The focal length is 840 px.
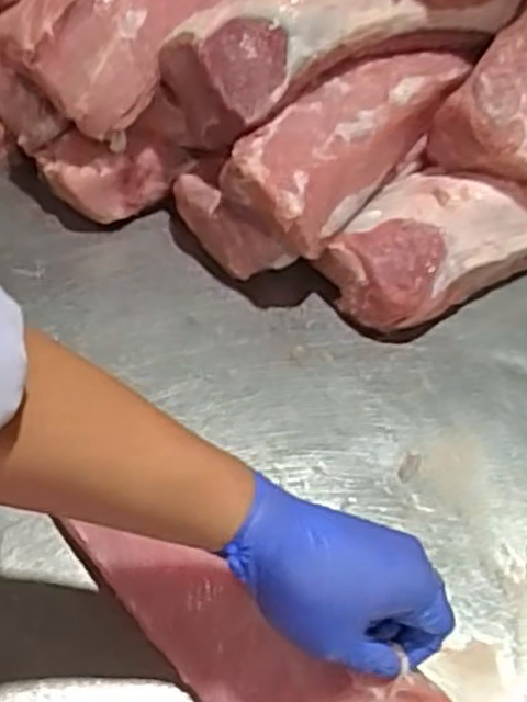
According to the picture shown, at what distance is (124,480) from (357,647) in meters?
0.149

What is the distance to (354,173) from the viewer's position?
0.710 metres

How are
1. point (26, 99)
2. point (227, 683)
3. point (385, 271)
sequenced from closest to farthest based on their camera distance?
point (227, 683), point (385, 271), point (26, 99)

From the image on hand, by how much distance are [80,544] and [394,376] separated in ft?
0.950

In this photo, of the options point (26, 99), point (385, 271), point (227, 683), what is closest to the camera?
point (227, 683)

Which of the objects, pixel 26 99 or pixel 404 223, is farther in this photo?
pixel 26 99

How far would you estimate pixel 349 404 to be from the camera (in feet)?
2.200

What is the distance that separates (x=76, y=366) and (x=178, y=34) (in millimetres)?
420

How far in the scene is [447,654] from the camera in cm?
54.0

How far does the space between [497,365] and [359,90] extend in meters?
0.253

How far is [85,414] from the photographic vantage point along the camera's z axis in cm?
37.8

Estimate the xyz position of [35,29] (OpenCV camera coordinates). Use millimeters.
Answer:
(-191, -263, 727)

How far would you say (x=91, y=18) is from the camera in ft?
2.380

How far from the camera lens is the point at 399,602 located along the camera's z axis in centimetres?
42.0

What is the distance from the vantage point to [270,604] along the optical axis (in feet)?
1.362

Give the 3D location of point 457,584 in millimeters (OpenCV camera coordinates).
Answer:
(132, 162, 575)

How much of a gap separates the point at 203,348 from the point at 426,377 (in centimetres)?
18.1

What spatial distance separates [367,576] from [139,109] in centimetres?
47.9

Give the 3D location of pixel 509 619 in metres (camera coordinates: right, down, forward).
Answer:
(0.164, 0.181, 0.559)

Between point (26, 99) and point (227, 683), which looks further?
point (26, 99)

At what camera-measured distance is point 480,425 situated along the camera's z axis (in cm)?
66.0

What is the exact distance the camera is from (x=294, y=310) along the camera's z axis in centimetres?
73.7
